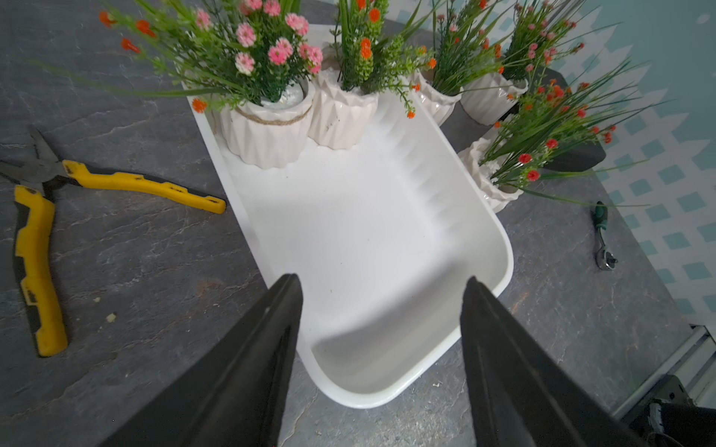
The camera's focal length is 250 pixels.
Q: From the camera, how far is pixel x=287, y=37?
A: 183 millimetres or so.
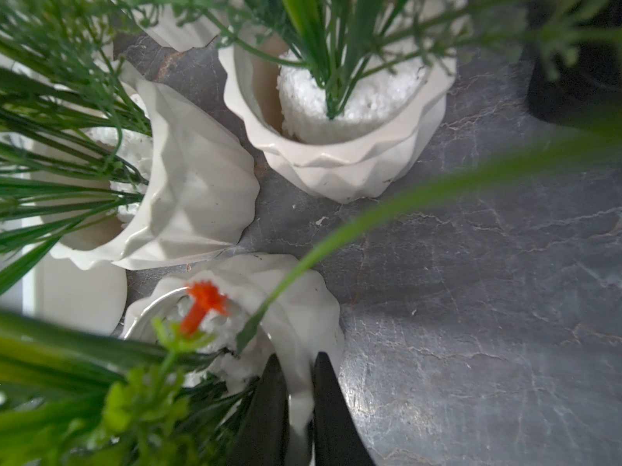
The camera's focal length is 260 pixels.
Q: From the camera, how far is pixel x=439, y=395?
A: 147 millimetres or so.
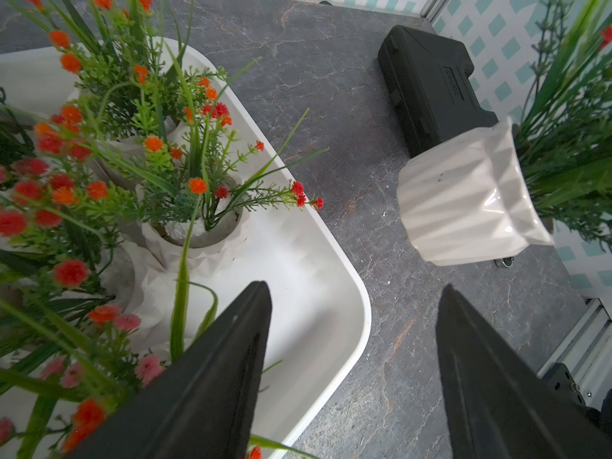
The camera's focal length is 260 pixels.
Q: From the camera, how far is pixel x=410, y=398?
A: 296 millimetres or so.
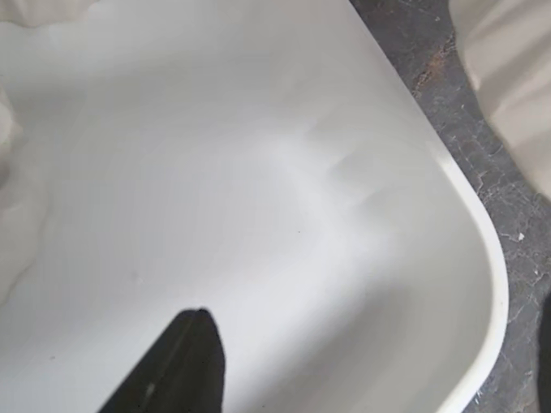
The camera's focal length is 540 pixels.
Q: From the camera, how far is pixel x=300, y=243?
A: 261 millimetres or so.
